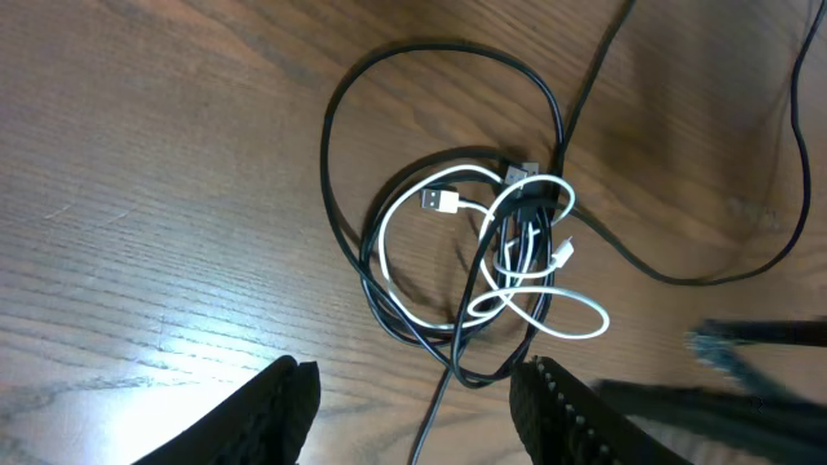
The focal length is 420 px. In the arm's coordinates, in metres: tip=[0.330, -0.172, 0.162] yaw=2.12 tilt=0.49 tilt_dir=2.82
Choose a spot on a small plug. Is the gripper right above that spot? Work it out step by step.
Small plug: at (441, 200)
Spot straight below the gripper: (307, 249)
Error right in the picture ≈ 0.082 m
Error up in the picture ≈ 0.028 m
Picture right, in the arm's axes = (cos(yaw), sin(yaw)) = (cos(2.12), sin(2.12)) = (-0.522, 0.853)
Picture up, in the arm's axes = (-sin(yaw), cos(yaw)) = (-0.853, -0.522)
Move = error right × picture right + error up × picture up = 0.082 × (-0.522, 0.853) + 0.028 × (-0.853, -0.522) = (-0.067, 0.055) m
Goal = tip + move = (0.330, -0.172) + (-0.067, 0.055) = (0.263, -0.117) m
Length of the move = √((-0.067)² + 0.055²) = 0.087 m
Lined up (within 0.02 m)? 0.087 ≥ 0.02, so no
